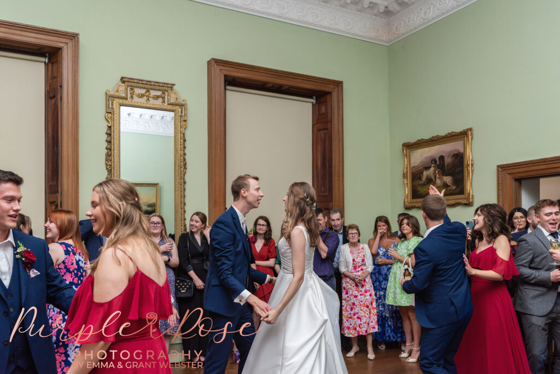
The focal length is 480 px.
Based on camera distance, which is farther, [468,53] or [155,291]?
[468,53]

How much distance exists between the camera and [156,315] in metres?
2.21

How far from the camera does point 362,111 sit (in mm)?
8805

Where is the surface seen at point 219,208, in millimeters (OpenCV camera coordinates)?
(-898, 321, 7121)

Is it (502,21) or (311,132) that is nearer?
(502,21)

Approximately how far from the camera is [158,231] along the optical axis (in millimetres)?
6371

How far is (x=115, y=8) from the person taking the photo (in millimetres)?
6730

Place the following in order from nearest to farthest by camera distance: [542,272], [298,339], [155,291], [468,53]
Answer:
[155,291]
[298,339]
[542,272]
[468,53]

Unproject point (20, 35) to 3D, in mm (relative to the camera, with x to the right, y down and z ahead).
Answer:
(-3280, -1918, 6055)

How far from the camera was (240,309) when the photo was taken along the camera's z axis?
3.88 metres

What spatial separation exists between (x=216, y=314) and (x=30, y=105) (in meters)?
4.47

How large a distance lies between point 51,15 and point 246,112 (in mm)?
3143

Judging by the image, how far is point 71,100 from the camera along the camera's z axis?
20.6ft

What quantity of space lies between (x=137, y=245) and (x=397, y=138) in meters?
7.30

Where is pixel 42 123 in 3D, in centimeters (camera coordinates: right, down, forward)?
(-325, -86, 656)

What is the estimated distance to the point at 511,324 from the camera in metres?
4.43

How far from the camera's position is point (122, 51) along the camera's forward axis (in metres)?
6.75

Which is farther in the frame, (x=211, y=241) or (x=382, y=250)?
(x=382, y=250)

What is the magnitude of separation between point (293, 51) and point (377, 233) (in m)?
3.38

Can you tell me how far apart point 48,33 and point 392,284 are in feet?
18.8

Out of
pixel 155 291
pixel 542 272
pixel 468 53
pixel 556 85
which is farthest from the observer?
pixel 468 53

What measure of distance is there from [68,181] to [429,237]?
15.0 ft

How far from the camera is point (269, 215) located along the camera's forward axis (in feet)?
26.4
